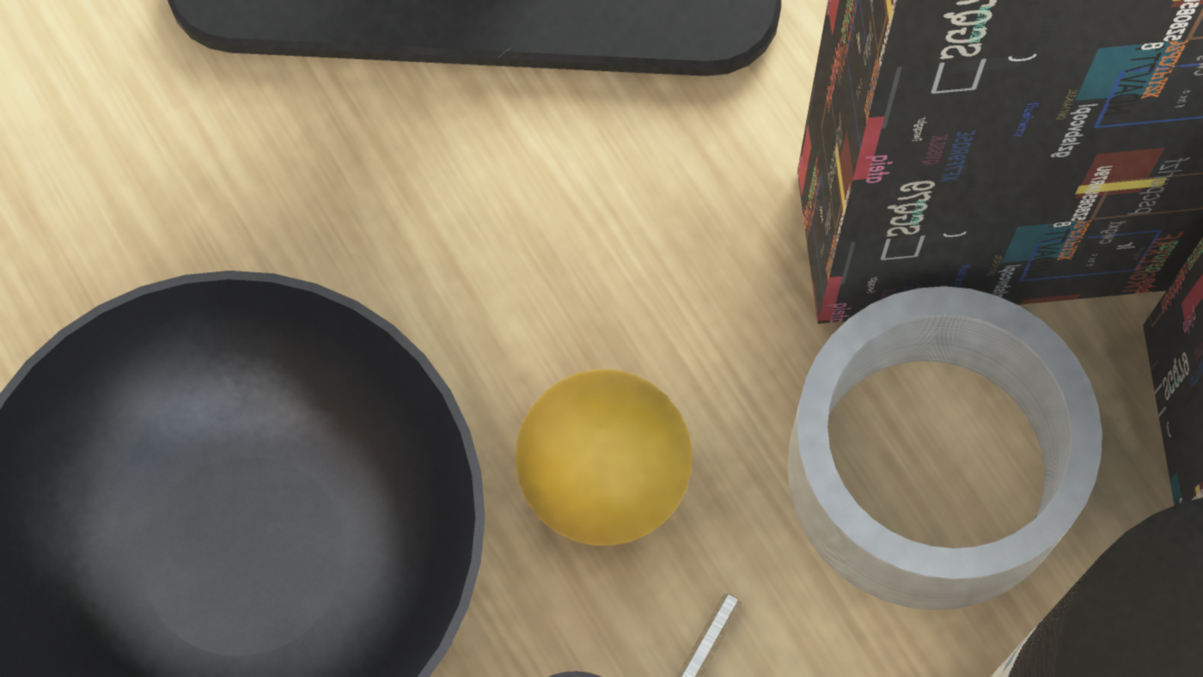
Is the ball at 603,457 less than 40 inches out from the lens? yes
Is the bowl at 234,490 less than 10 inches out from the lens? no
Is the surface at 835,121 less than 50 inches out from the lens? yes
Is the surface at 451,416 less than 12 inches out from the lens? no
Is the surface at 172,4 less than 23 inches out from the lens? no
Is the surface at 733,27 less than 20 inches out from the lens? no
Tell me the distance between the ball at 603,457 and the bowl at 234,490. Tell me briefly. About 5.3 inches apart.
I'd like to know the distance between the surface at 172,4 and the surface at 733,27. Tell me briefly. Around 7.8 inches.
